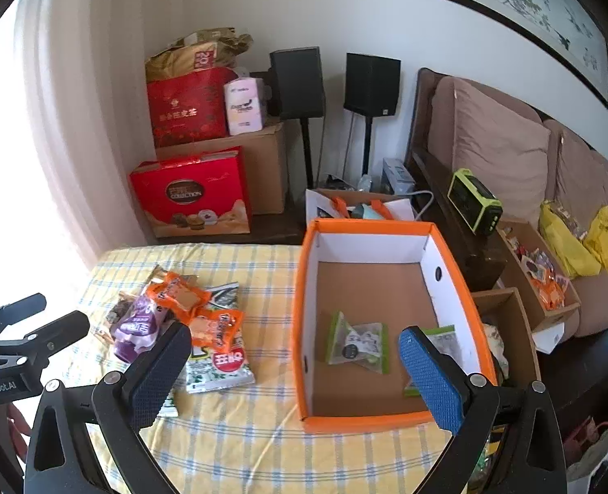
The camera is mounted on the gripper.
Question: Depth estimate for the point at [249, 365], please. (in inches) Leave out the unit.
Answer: 9.9

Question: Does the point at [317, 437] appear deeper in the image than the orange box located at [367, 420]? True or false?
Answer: True.

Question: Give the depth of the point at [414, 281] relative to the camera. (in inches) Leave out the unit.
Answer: 13.1

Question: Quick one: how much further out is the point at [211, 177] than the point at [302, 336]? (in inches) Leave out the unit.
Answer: 14.7

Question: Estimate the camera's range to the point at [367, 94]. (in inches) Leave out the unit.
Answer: 26.8

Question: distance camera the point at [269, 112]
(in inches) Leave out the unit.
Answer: 29.8

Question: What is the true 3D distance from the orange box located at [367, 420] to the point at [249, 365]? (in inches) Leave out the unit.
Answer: 5.9

